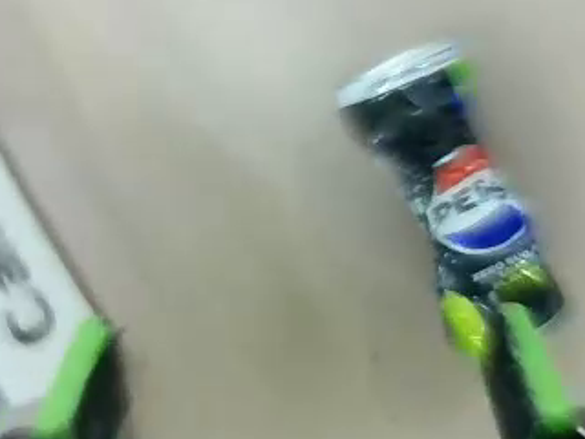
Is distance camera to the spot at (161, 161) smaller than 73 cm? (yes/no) Yes.
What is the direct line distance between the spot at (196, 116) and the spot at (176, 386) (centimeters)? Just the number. 13.6
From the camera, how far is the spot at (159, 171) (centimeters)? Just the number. 30.0
